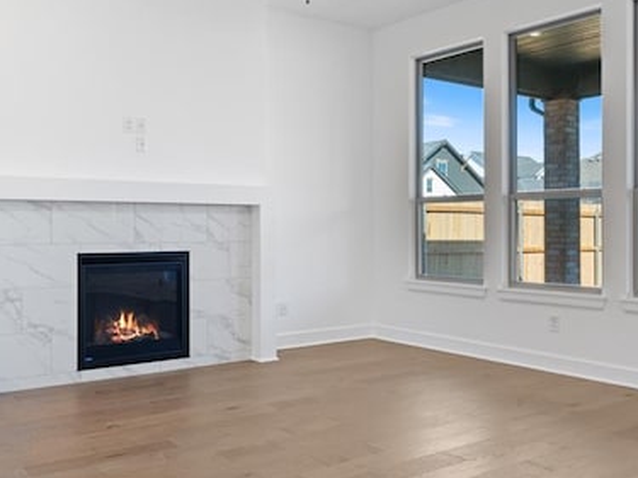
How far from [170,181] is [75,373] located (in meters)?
1.53

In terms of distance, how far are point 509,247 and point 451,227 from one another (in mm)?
703

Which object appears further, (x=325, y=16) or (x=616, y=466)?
(x=325, y=16)

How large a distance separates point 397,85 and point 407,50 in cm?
34

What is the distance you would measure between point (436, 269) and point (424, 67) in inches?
73.6

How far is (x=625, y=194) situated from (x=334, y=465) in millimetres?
2891

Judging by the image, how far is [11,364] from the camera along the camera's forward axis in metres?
4.69

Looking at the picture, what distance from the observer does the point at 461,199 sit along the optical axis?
618cm

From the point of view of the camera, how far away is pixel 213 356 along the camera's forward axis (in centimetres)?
560

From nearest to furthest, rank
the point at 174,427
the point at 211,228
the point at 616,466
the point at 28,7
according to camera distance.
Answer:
the point at 616,466 < the point at 174,427 < the point at 28,7 < the point at 211,228

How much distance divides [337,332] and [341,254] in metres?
0.72

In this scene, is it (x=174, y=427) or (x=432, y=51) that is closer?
(x=174, y=427)

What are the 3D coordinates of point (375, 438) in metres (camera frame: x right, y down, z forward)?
(0.29, 1.02, 3.67)

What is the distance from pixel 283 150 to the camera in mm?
6318

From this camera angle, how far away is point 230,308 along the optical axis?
18.8ft

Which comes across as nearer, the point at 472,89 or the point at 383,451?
the point at 383,451

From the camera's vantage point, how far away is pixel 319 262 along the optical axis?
257 inches

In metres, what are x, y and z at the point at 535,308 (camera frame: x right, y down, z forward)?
(1.64, 0.53, 5.45)

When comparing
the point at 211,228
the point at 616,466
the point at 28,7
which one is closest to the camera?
the point at 616,466

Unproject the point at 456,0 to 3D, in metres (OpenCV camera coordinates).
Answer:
(1.16, -2.01, 5.96)

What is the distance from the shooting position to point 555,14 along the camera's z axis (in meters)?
5.25

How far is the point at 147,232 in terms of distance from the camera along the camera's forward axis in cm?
528

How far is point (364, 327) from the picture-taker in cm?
682
